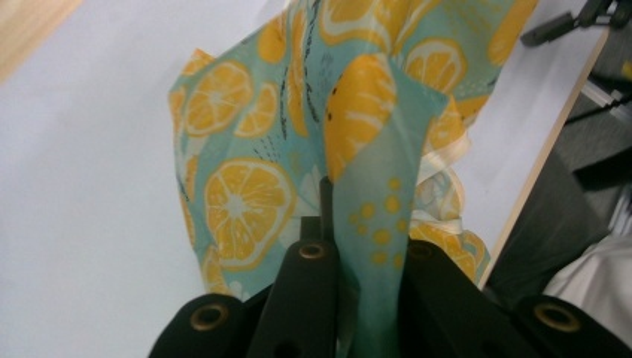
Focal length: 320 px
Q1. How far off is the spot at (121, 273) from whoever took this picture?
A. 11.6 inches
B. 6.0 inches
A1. A

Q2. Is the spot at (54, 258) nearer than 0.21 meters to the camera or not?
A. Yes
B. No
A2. B

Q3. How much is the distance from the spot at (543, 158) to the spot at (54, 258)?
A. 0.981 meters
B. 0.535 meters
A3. B

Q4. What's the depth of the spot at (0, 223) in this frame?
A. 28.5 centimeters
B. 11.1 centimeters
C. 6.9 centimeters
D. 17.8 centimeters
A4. A

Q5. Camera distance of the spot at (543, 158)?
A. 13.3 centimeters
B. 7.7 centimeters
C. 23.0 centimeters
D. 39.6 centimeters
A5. D

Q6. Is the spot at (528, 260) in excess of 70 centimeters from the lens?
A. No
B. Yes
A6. A

